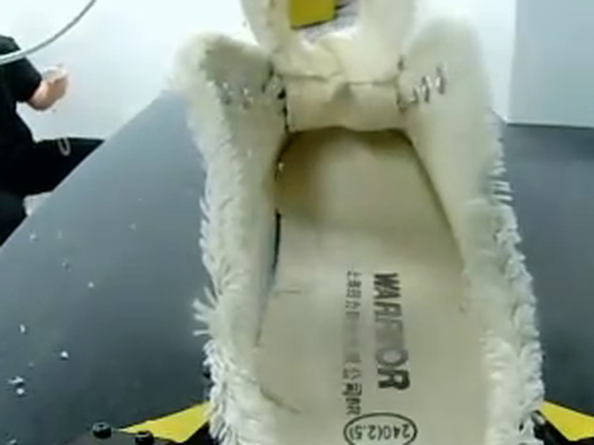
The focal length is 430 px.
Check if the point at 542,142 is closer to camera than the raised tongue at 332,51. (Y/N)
N
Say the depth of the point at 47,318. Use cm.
18.0 centimeters
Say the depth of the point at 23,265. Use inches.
8.9 inches
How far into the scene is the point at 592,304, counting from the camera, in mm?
140 millimeters
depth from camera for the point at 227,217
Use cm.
9.8 centimeters
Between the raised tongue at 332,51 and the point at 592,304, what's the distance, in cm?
15.0 centimeters
